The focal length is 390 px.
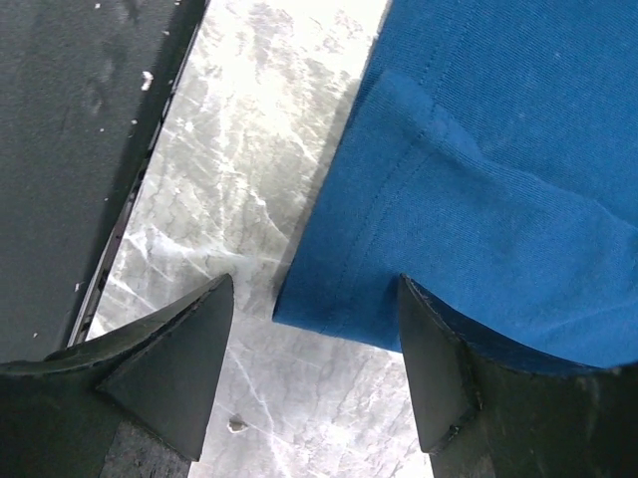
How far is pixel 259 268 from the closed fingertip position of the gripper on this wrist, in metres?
0.022

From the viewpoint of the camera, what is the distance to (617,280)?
0.174m

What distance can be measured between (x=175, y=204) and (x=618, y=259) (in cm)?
18.5

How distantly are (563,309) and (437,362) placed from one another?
0.386 feet

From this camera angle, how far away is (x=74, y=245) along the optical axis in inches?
5.39

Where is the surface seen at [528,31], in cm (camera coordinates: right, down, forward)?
(6.8, -7.0, 13.1)

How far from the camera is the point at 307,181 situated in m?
0.142

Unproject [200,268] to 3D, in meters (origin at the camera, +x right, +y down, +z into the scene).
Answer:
(-0.048, 0.012, 0.148)

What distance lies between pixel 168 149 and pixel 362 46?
72 millimetres

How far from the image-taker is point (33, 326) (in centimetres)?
14.6

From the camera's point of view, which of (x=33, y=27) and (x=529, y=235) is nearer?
(x=33, y=27)

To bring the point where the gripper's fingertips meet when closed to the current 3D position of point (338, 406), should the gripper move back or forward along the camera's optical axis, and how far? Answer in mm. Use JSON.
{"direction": "forward", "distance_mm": 35}

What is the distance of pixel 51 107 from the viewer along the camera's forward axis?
119 mm

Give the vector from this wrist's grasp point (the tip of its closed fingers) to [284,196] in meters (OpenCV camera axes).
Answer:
(-0.010, -0.033, -0.007)

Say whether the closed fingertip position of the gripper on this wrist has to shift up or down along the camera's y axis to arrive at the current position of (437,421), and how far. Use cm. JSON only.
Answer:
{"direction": "down", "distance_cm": 2.5}

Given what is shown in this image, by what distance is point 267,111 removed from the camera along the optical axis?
130mm

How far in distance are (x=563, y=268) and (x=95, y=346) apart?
0.569ft

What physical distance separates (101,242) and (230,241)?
45 mm

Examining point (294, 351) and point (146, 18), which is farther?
point (294, 351)

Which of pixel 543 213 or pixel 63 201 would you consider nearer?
pixel 63 201

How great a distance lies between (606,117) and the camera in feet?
0.480

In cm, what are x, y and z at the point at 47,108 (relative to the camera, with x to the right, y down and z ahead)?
(-8.6, -4.0, 11.9)

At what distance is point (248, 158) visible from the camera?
0.135 meters

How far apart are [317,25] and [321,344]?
4.81 inches

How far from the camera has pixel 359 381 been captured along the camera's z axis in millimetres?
180
